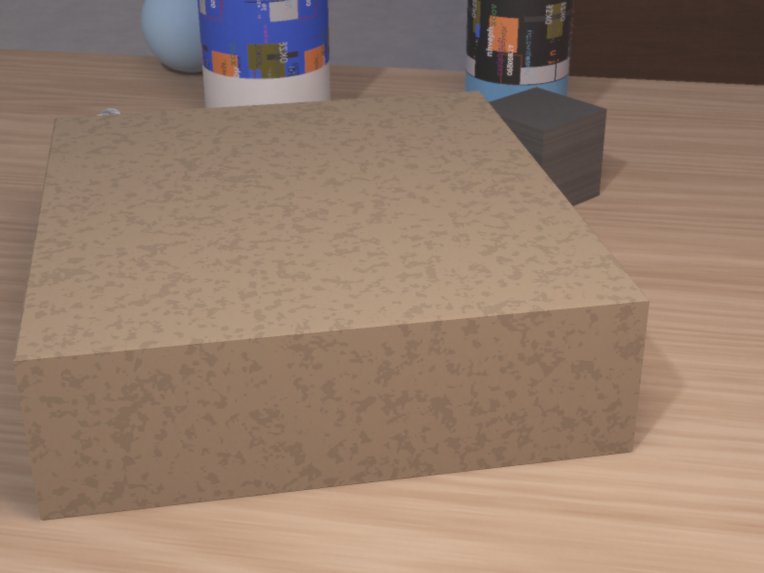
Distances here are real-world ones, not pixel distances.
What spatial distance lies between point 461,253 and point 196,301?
9.7 cm

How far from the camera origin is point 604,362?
40.5 cm

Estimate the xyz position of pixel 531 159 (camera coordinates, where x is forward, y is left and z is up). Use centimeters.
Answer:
(50.8, -6.4, 5.4)

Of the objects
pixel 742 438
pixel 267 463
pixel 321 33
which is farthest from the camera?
pixel 321 33

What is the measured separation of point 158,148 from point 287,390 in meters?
0.177

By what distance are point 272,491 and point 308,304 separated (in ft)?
0.216

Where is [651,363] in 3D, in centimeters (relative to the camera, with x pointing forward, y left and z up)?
(48.0, -10.9, -3.1)

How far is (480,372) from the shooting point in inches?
15.67

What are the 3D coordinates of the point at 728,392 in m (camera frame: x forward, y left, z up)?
(0.461, -0.134, -0.041)

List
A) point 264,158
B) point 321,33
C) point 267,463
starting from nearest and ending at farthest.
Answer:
point 267,463, point 264,158, point 321,33

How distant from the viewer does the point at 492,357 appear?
0.396m

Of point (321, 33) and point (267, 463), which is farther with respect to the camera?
point (321, 33)

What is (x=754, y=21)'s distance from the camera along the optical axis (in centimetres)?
219.1

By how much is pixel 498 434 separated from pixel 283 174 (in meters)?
0.152

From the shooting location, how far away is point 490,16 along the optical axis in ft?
2.159

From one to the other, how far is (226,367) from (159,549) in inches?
2.45

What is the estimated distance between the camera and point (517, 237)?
440mm

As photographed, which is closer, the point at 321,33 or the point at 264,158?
the point at 264,158

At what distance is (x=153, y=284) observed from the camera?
0.408m

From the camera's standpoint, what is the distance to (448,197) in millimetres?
473

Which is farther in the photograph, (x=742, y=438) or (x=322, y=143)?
(x=322, y=143)

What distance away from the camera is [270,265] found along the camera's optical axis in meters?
0.420

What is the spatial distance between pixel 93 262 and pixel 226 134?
133 mm
